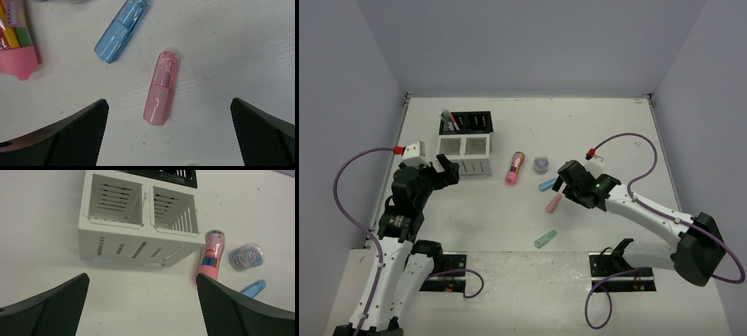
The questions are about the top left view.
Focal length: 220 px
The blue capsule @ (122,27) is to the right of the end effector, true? No.
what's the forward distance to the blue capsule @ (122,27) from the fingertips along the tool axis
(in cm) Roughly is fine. 10 centimetres forward.
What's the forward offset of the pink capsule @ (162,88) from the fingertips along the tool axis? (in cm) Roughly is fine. About 5 centimetres, forward only.
